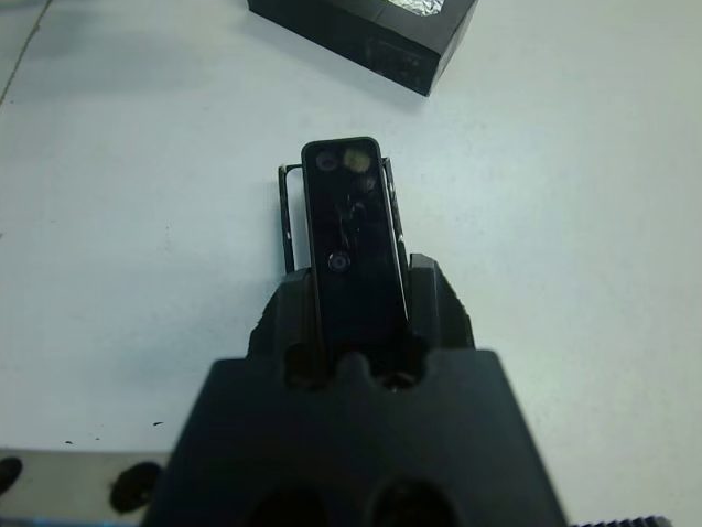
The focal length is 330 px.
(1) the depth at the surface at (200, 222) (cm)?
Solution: 15cm
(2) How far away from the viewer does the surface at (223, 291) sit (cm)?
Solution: 15cm
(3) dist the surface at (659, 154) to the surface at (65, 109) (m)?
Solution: 0.31m
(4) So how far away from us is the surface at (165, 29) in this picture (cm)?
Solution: 18cm
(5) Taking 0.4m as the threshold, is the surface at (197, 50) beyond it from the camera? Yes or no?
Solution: no
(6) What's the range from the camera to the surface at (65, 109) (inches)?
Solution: 7in
